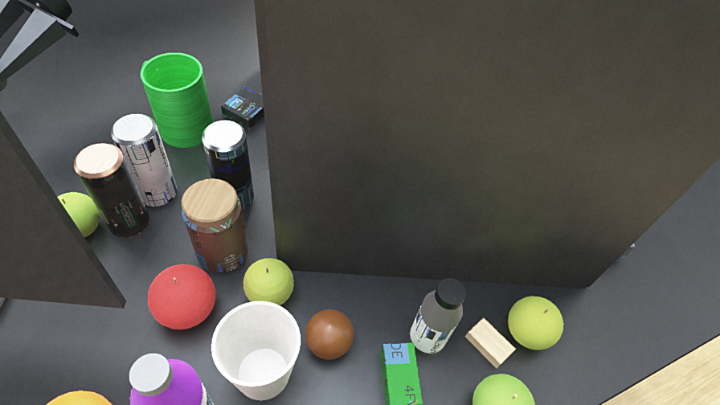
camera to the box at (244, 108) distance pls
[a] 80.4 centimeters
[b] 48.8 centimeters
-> a
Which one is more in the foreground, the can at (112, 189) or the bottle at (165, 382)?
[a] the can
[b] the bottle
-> b
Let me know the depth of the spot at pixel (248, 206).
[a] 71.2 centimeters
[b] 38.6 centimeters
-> a
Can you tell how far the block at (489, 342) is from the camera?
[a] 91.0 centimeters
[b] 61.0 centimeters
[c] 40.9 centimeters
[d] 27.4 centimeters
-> b
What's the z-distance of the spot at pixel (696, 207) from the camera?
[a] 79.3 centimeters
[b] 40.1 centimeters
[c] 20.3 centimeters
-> a
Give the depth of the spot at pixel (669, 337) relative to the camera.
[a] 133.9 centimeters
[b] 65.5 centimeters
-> b
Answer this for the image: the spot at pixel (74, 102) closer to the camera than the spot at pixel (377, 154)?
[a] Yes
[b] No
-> b
